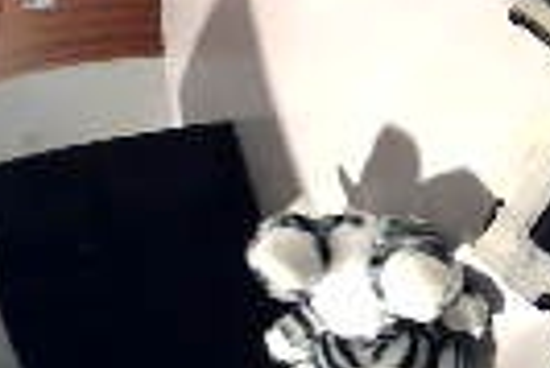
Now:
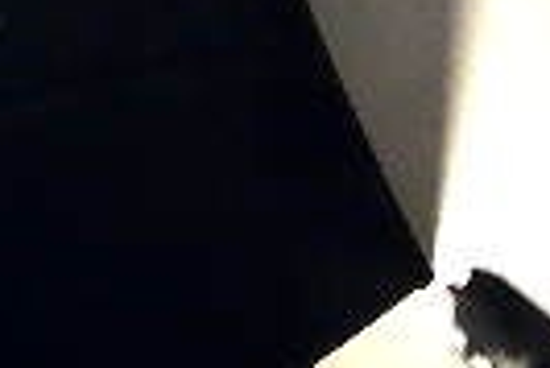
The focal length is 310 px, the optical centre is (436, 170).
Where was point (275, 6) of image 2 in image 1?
[238, 213]
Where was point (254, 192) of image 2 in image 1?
[241, 318]
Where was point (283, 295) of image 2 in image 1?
[255, 357]
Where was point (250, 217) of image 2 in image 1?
[240, 328]
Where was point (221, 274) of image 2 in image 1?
[232, 351]
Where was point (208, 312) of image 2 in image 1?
[229, 365]
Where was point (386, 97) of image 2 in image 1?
hidden
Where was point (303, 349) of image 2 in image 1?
out of view
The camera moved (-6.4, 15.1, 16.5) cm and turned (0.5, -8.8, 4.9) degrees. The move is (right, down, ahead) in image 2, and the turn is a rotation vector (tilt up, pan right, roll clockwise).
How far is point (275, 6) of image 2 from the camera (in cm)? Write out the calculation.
Match in image 1: (238, 213)
Lens distortion: too large to triangulate
Depth by eye ~ 14.5 cm
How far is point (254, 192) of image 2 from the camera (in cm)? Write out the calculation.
Match in image 1: (241, 318)
Lens distortion: too large to triangulate
Depth by eye ~ 10.9 cm
